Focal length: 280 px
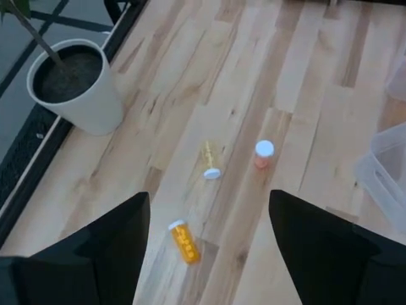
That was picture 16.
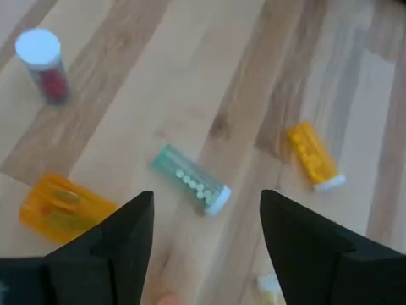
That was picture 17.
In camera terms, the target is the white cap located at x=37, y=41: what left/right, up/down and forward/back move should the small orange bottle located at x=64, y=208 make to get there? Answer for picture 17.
Left 1.0 cm / up 10.8 cm / back 1.8 cm
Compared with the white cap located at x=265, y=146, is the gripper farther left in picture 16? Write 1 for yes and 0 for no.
1
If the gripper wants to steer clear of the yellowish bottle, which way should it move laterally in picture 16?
Right
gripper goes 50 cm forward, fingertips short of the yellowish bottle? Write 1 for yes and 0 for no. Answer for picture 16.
0
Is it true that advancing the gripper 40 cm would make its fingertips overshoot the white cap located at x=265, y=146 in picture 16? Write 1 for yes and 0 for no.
1
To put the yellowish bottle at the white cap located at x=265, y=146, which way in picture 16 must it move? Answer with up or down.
Up
